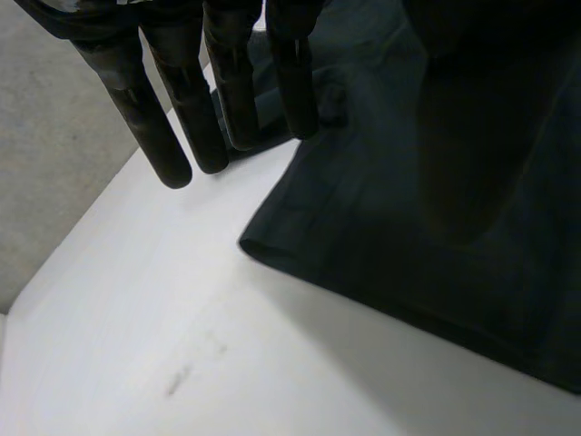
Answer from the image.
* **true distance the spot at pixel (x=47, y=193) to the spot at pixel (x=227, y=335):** 59.1 centimetres
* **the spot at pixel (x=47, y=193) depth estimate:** 67.7 centimetres
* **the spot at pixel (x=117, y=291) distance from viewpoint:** 45.5 centimetres
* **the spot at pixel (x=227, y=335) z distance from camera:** 28.2 centimetres
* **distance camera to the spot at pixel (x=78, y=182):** 70.1 centimetres
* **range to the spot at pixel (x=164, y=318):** 35.0 centimetres
